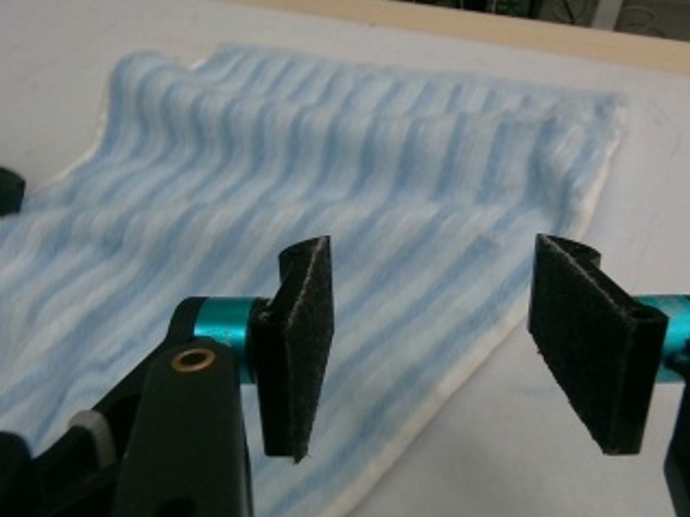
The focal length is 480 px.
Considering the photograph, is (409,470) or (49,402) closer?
(409,470)

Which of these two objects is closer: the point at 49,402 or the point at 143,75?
the point at 49,402

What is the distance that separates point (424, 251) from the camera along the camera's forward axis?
0.190 meters

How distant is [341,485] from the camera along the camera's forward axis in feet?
0.463

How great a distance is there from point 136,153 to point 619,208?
0.797 feet

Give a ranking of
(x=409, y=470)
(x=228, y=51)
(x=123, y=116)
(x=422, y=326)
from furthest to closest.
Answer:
1. (x=228, y=51)
2. (x=123, y=116)
3. (x=422, y=326)
4. (x=409, y=470)

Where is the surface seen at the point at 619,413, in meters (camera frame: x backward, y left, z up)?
(-0.069, -0.042, -0.024)

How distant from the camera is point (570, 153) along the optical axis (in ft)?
0.694

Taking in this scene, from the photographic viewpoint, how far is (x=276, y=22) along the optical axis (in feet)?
1.135

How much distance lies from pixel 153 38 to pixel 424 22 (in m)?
0.200

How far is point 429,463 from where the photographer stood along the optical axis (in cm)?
14.0

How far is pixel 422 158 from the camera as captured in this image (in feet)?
0.744

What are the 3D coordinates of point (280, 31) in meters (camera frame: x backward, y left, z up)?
(-0.337, 0.045, 0.160)

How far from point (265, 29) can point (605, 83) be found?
23.1 centimetres

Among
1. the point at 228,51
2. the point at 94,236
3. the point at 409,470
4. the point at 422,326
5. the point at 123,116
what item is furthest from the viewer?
the point at 228,51

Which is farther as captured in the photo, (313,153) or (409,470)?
(313,153)

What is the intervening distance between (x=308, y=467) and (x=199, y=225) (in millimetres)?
123

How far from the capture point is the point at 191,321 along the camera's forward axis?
0.262 feet

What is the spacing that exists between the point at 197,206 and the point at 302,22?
0.184 meters

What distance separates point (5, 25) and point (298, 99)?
0.312 metres

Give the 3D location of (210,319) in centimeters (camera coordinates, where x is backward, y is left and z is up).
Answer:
(-8.0, 2.2, -1.0)

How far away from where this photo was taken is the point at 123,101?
0.303 meters

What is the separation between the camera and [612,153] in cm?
20.7
